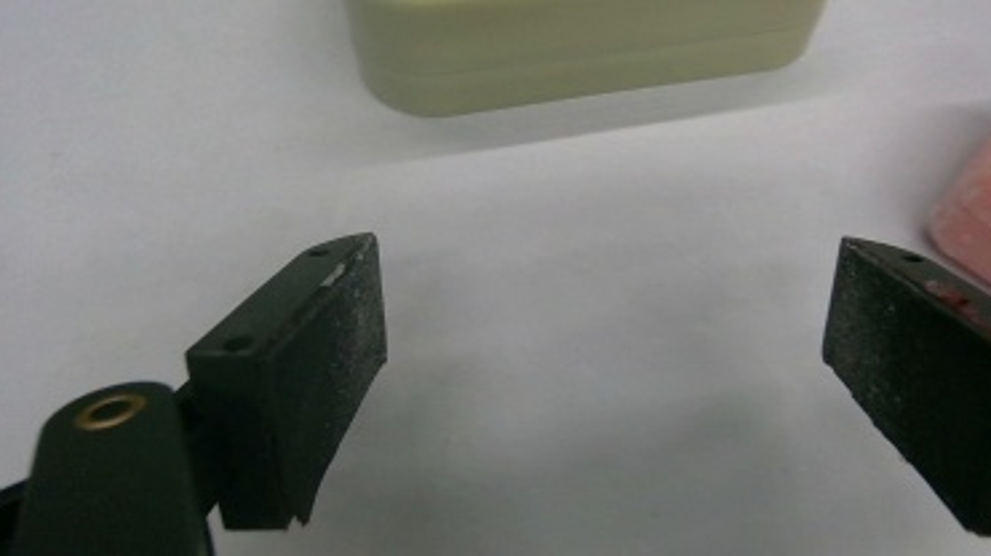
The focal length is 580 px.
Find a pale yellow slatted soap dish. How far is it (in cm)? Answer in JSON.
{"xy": [516, 9], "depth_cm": 12.1}
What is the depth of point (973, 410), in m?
0.065
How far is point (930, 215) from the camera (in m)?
0.129
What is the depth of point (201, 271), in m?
0.120
